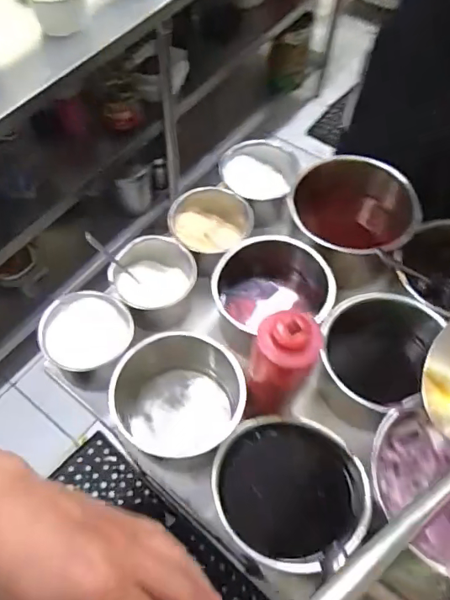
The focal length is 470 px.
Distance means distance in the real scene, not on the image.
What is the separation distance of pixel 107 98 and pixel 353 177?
2.261ft

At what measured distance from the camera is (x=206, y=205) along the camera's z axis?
0.715 meters

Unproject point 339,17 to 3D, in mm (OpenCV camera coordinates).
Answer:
(416, -1046, 1843)

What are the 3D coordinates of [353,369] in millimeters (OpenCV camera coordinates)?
(172, 96, 656)

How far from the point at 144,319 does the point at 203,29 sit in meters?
1.154

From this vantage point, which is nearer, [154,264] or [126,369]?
[126,369]

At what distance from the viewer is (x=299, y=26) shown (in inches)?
56.96

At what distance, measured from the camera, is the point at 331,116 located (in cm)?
178.2

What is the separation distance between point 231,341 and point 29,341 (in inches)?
34.90

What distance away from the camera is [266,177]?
0.762 meters

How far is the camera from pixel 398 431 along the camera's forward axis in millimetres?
496

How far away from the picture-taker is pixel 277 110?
5.997 ft

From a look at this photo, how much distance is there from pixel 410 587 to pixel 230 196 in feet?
1.707

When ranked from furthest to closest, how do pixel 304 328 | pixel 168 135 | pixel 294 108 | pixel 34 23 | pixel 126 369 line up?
pixel 294 108
pixel 168 135
pixel 34 23
pixel 126 369
pixel 304 328

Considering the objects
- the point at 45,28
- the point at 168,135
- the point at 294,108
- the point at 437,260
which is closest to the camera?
the point at 437,260

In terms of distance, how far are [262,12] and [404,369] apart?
49.60 inches

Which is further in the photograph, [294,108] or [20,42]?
[294,108]

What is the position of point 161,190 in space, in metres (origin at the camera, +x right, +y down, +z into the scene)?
(-0.194, -0.327, 1.419)

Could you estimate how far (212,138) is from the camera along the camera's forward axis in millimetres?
1741

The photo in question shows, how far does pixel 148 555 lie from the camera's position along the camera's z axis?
27.1 cm

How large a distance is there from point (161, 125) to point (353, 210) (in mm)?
728

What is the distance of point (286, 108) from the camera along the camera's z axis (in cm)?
181.9

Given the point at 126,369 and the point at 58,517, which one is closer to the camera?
the point at 58,517
